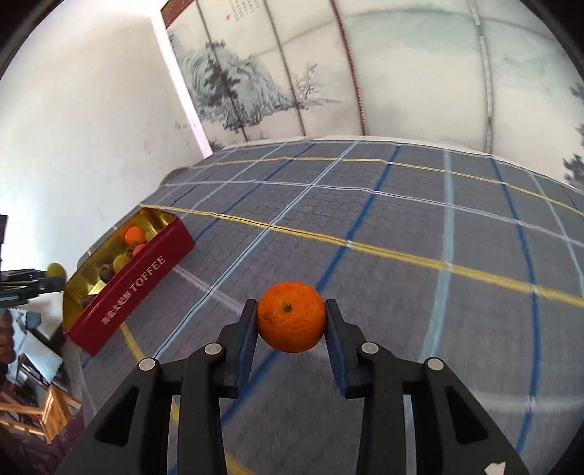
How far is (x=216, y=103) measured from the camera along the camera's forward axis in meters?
1.33

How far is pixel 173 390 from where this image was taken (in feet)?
0.20

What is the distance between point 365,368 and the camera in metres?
0.07

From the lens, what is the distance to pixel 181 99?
4.717 feet

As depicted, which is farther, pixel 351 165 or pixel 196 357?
pixel 351 165

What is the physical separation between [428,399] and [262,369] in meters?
0.13

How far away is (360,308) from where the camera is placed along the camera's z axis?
0.556 feet

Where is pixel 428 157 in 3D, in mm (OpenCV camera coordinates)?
(260, -171, 340)

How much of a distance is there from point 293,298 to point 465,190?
303 millimetres

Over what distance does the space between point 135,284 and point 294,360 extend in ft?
0.70

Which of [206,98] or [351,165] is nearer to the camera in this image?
[351,165]

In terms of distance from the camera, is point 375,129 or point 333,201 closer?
point 333,201

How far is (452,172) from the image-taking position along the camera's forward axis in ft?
0.94

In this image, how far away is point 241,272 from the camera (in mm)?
235

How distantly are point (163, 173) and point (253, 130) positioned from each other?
84.7 cm

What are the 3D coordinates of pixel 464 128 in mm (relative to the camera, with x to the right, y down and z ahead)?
(598, -411, 510)

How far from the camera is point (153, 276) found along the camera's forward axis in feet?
0.82
